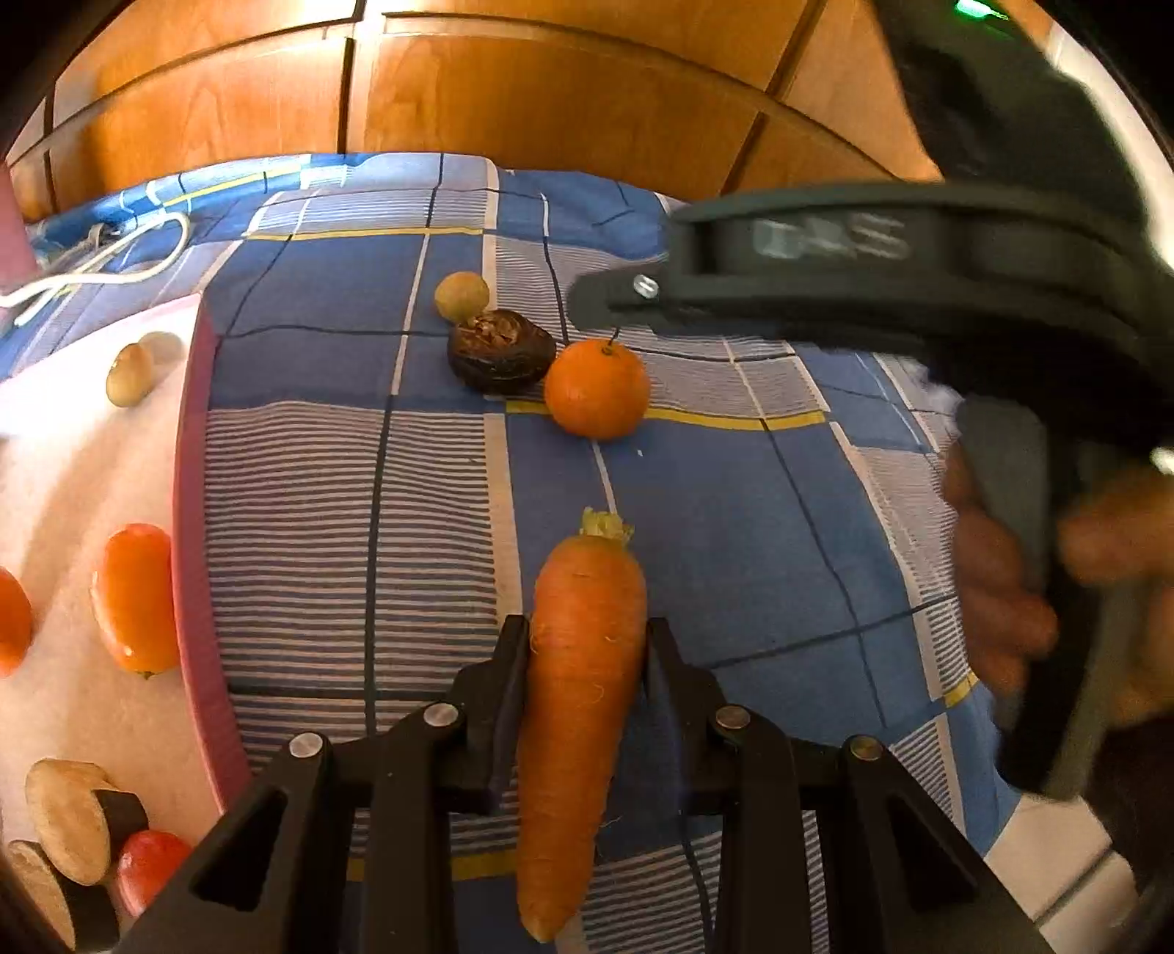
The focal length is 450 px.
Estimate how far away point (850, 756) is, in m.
0.062
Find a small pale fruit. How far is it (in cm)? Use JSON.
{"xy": [462, 296], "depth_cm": 18.4}
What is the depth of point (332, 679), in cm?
9.9
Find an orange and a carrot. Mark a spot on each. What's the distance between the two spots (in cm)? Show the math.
Orange: pixel (596, 389), depth ≈ 15.6 cm
Carrot: pixel (588, 591), depth ≈ 10.8 cm
Gap across the image ≈ 6.3 cm
Depth gap = 15.6 - 10.8 = 4.8 cm
Total distance = √(gap across the image² + depth gap²) = √(6.3² + 4.8²) = 7.9 cm
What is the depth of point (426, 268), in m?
0.214
